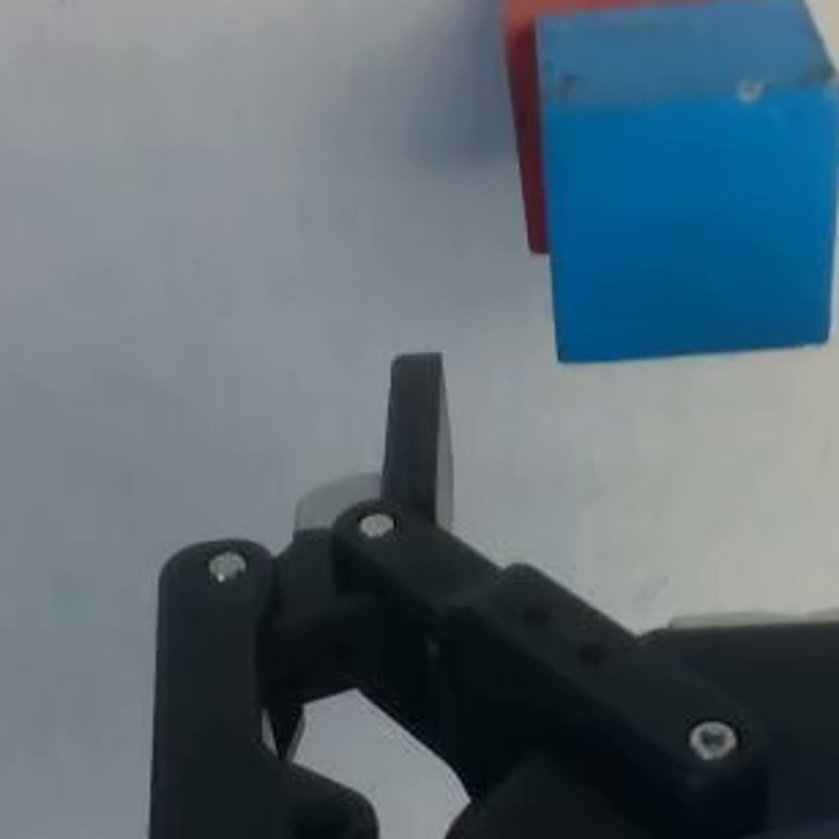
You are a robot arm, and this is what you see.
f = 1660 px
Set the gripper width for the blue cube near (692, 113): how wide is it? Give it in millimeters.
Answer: about 49 mm
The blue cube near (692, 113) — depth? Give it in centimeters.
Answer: about 27.7 cm
